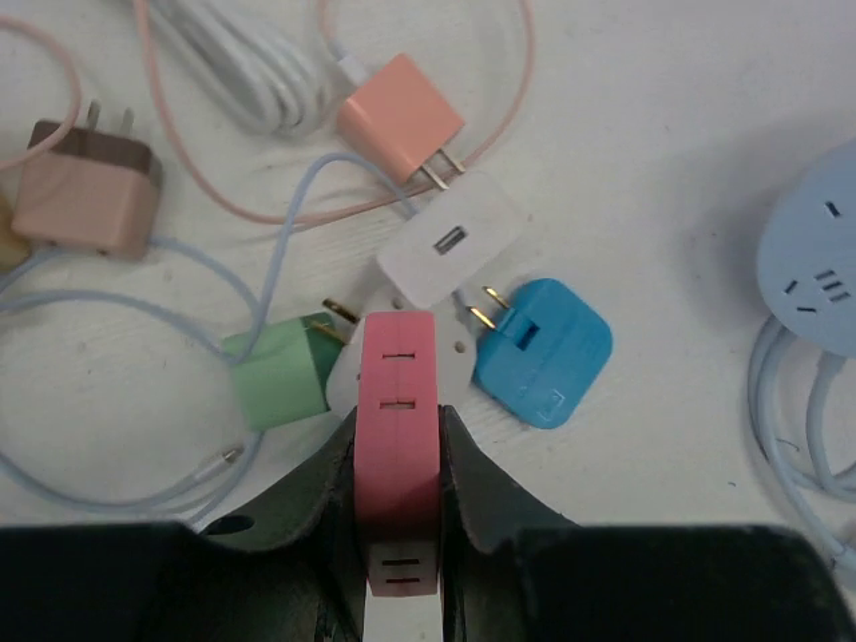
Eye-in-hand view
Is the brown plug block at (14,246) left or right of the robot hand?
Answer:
left
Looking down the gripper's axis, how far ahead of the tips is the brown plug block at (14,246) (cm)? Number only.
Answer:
7.2
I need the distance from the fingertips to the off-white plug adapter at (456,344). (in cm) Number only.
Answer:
9.7
